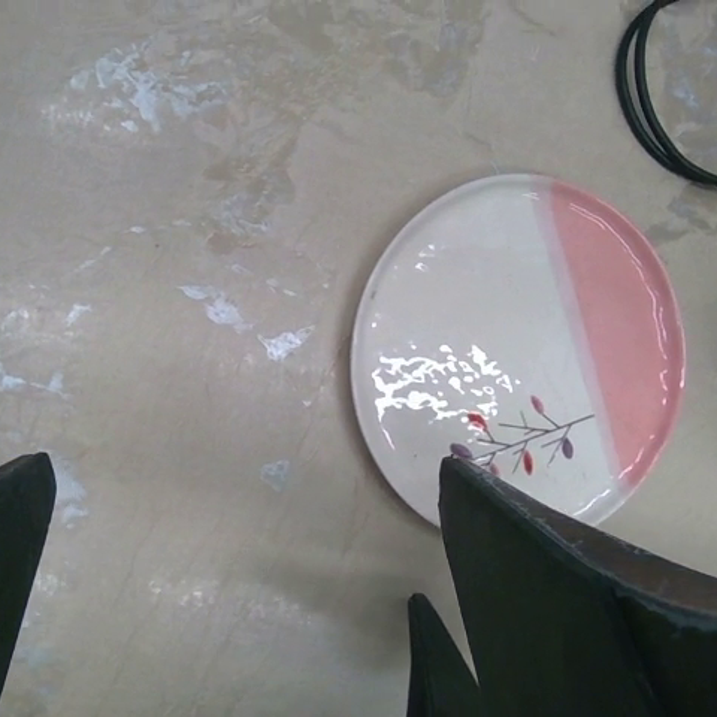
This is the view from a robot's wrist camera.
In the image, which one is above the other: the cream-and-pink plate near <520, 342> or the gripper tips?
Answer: The cream-and-pink plate near <520, 342> appears above the gripper tips in the image.
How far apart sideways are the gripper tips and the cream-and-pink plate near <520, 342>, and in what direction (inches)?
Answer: For the cream-and-pink plate near <520, 342>: 6 inches to the right.
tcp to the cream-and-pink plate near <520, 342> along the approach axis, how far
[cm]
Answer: 18 centimeters forward.
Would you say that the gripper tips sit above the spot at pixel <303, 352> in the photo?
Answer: No.
